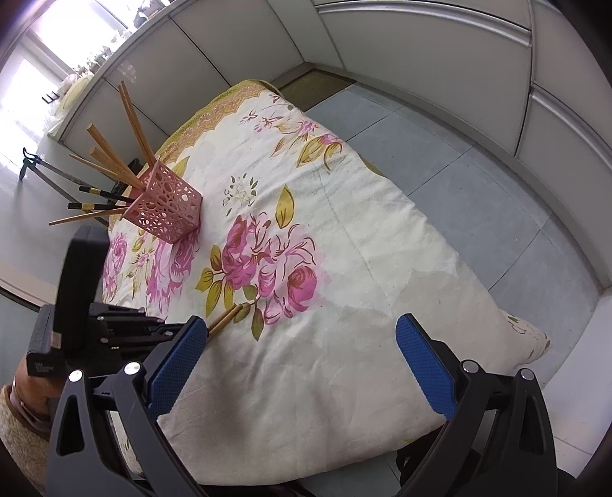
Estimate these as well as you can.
**Question:** For this image, determine the depth of the worktop at [382, 306].
**Answer:** 166 mm

**Question:** Camera-to-pink holder at [168, 213] range?
**Answer:** 279 mm

**Question:** I want to know how far pixel [274, 278] is from the cream cloth at [344, 363].
**Answer:** 102 mm

**Question:** Depth to pixel [287, 108], please.
**Answer:** 352 mm

**Question:** For this image, determine the depth of the cream cloth at [344, 363].
**Answer:** 163 mm

